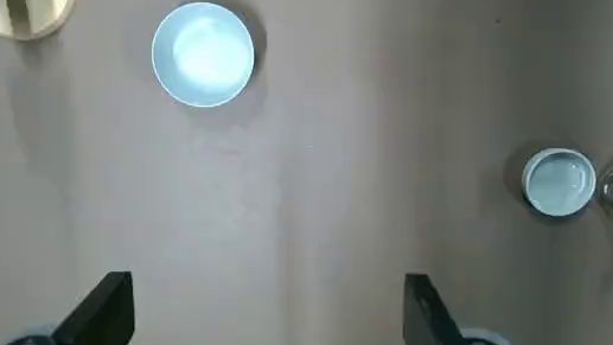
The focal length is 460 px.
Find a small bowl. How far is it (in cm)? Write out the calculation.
Location: (203, 48)
Edges: (203, 2), (203, 107)
Apparent size = 107 - 2 = 105 px
Physical size ≈ 12.4 cm
Depth = focal length * physical size / apparent size = 460 * 12.4 / 105 = 54.3 cm
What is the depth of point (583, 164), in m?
0.561
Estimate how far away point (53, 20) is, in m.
0.565
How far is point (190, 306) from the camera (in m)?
0.629
